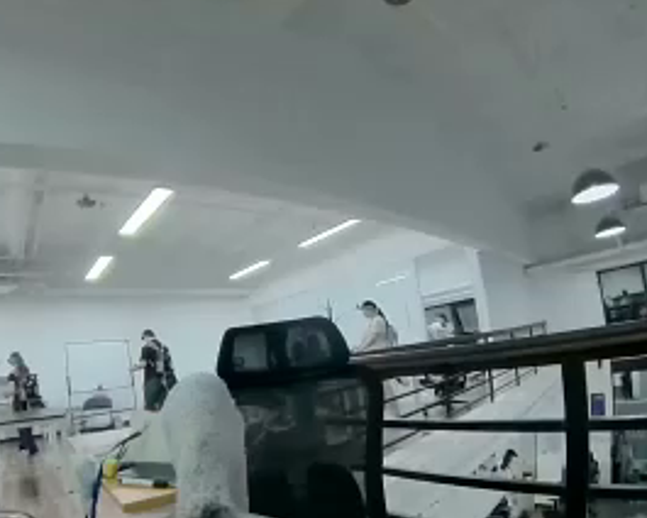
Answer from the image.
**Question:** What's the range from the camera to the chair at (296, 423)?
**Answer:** 35.5 in

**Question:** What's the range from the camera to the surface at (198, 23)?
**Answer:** 89.2 in

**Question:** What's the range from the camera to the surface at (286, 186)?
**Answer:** 100.2 in

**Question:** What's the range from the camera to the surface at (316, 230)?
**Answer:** 224.3 in

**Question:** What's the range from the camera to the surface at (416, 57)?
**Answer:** 131.7 in

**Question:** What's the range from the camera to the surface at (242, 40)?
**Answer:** 98.6 in

